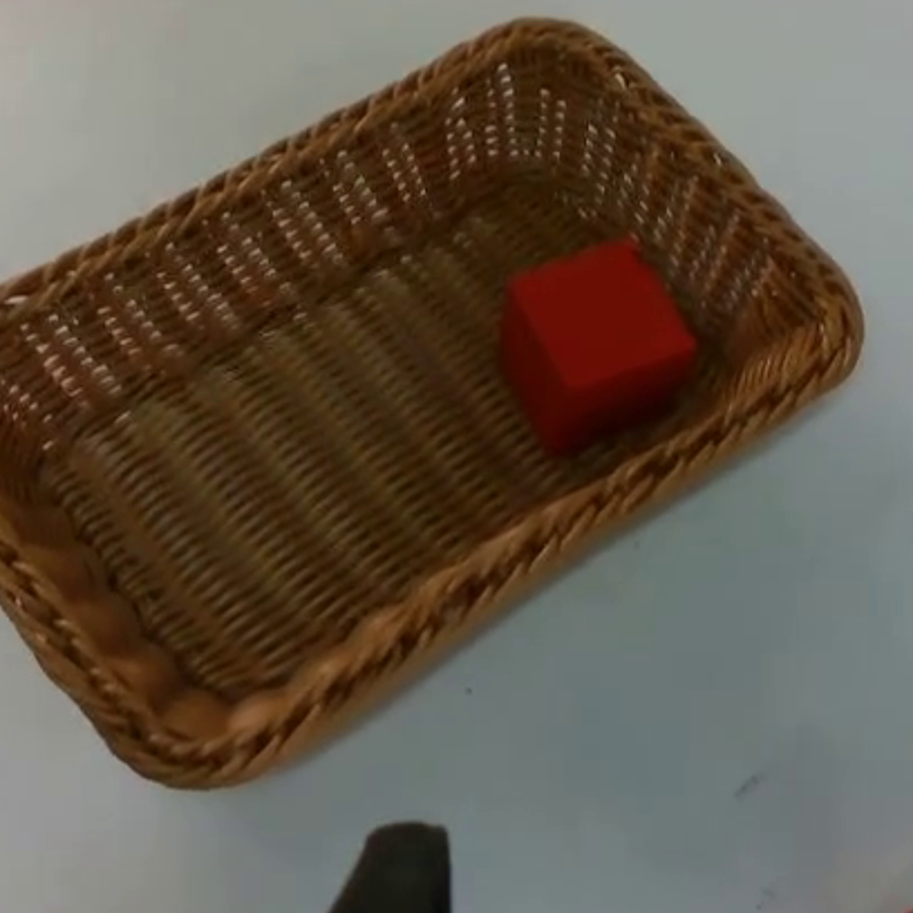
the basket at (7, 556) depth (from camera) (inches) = 16.6
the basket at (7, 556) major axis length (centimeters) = 29.7
